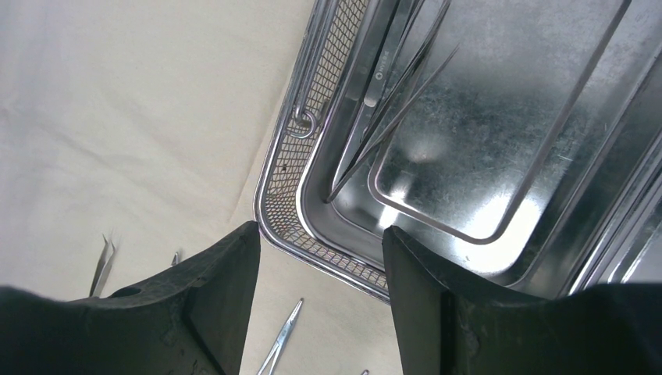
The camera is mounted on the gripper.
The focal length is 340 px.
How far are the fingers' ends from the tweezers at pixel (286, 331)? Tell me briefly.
It measures 16.7 cm.

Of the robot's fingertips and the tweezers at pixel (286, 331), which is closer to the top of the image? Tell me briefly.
The robot's fingertips are nearer the top of the image than the tweezers at pixel (286, 331).

